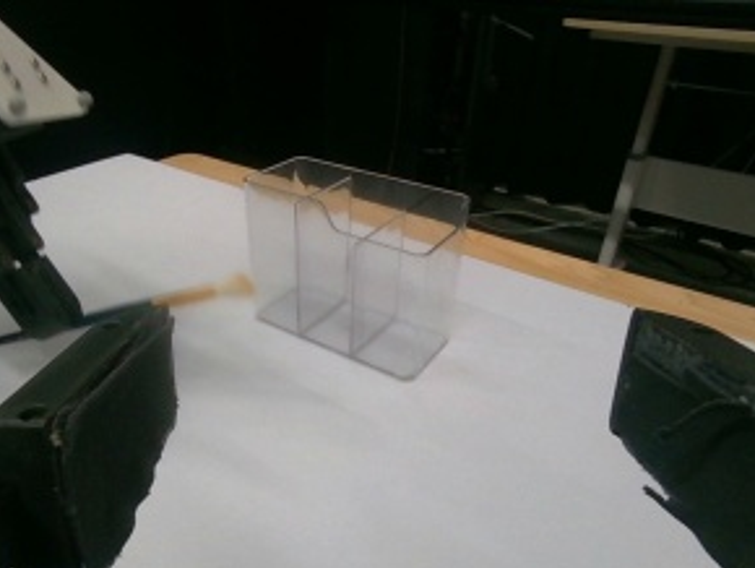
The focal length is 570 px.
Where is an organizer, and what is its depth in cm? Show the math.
Pixel: (316, 243)
Opposite edges: (250, 243), (455, 291)
Apparent span = √((455 − 250)² + (291 − 243)²) = 211 px
Physical span ≈ 13.4 cm
Distance from the camera = focal length × physical span / apparent span = 570 × 13.4 / 211 = 36.2 cm
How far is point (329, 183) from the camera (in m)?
0.375
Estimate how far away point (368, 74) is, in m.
1.443
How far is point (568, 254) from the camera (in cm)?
186.4
